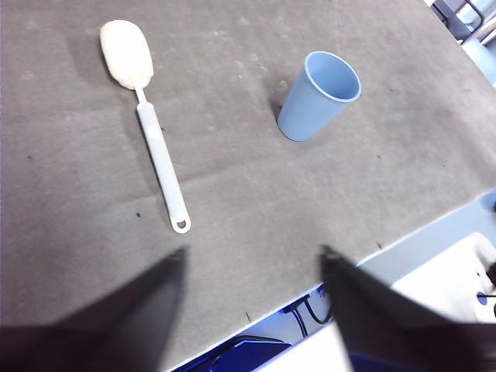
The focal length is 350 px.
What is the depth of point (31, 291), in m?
0.309
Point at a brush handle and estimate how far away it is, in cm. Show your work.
Location: (164, 168)
Edge pixels: (143, 102), (184, 233)
Size in the image = √((184 - 143)² + (233 - 102)²) = 137 px
Physical size ≈ 16.4 cm
Distance from the camera = focal length × physical size / size in the image = 350 × 16.4 / 137 = 41.9 cm
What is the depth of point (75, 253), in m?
0.337
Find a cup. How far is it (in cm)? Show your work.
Location: (331, 77)
Edge pixels: (301, 140), (341, 58)
Size in the image = √((341 - 301)² + (140 - 58)²) = 91 px
Physical size ≈ 12.2 cm
Distance from the camera = focal length × physical size / size in the image = 350 × 12.2 / 91 = 46.9 cm
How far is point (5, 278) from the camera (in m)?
0.306
